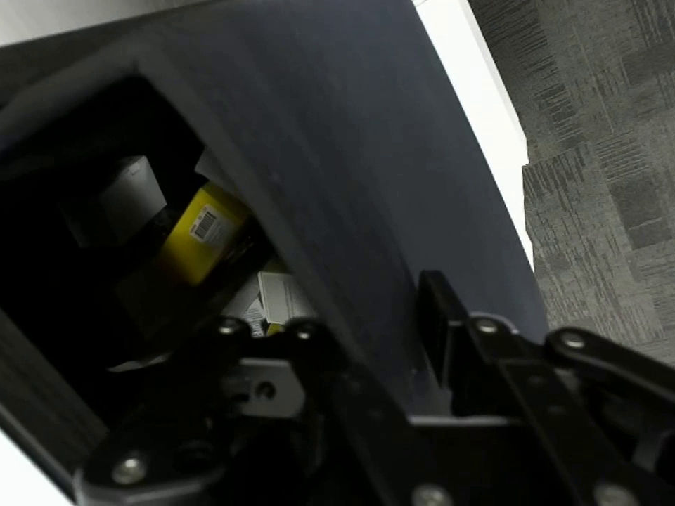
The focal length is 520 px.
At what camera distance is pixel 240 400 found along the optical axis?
0.099 m

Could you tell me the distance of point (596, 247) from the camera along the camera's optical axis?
139.3 cm

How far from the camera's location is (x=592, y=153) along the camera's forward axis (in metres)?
1.278

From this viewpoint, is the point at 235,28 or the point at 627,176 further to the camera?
the point at 627,176

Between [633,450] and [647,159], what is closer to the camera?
[633,450]

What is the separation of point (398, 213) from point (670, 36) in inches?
48.06

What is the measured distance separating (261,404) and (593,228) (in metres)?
1.438

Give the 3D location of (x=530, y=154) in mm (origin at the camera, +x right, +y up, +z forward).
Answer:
(476, 245, 1314)

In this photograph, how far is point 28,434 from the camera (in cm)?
11.9

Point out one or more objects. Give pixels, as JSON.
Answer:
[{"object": "yellow box", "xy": [202, 232]}]

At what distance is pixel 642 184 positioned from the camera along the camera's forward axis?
128.5 cm

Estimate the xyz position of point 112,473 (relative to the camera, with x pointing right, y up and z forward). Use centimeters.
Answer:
(-3.5, -3.4, 7.8)

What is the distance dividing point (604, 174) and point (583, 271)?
279 millimetres

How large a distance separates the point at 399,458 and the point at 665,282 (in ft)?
5.115

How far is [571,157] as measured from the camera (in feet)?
4.247

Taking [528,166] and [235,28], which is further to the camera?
[528,166]

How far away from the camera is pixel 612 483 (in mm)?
74

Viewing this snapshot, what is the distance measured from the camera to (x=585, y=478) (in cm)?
7.5
